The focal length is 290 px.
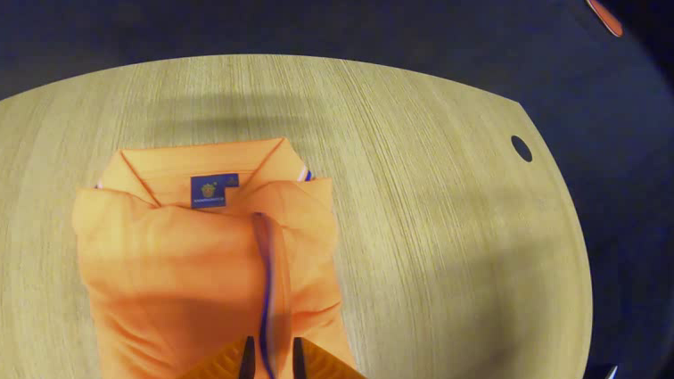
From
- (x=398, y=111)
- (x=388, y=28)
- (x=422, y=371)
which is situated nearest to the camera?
(x=422, y=371)

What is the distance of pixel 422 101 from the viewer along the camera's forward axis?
1.151ft

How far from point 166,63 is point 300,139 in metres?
0.20

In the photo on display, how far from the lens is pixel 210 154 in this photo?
226mm

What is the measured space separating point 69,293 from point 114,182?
0.388 ft

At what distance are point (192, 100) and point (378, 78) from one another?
227 millimetres

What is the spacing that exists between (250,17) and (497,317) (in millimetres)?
430

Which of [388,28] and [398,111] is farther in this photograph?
[398,111]

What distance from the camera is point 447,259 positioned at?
10.10 inches

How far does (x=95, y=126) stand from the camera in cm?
21.7

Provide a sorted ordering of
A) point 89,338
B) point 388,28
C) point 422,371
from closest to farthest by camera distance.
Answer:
point 89,338, point 422,371, point 388,28

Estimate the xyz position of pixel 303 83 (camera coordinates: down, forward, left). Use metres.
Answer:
(-0.139, 0.306, 0.032)

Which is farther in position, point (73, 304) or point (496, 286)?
point (496, 286)

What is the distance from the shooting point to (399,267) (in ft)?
0.79

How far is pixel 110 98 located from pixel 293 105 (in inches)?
8.39

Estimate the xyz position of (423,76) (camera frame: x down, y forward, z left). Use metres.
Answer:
(-0.187, 0.374, -0.131)

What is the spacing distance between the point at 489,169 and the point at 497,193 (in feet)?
0.12

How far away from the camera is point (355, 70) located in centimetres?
33.9

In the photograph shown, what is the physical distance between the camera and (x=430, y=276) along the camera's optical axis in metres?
0.24

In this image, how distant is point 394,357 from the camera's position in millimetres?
206

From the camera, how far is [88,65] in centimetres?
21.2

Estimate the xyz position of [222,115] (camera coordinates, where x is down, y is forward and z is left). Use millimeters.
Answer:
(-88, 261, 110)

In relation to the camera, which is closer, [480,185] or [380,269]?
[380,269]
